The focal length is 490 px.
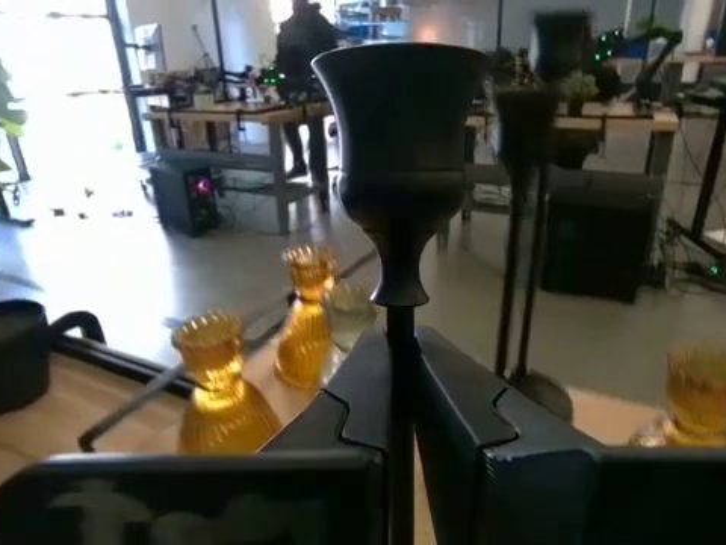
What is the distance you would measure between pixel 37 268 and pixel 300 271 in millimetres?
3525

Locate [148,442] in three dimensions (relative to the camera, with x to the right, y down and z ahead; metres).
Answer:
(-0.225, 0.179, 0.514)

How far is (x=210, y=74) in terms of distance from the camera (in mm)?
3641

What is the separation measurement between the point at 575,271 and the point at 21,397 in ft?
8.051

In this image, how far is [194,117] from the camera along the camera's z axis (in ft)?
11.220

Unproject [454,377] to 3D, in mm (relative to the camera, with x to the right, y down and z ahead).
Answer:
(15, 17, 79)

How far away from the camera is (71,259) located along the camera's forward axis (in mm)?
3288

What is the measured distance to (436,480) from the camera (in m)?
0.081

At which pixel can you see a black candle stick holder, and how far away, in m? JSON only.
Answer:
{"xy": [395, 123], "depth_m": 0.085}

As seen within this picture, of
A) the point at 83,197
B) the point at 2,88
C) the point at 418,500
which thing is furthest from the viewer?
the point at 83,197

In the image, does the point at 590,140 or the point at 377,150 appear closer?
the point at 377,150

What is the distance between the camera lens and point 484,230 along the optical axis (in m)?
3.468

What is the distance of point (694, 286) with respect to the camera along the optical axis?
2.591 meters

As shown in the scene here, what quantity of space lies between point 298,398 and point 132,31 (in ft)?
16.691

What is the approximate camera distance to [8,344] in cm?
53.4

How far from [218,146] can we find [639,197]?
9.455ft

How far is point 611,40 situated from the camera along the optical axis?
9.477 ft
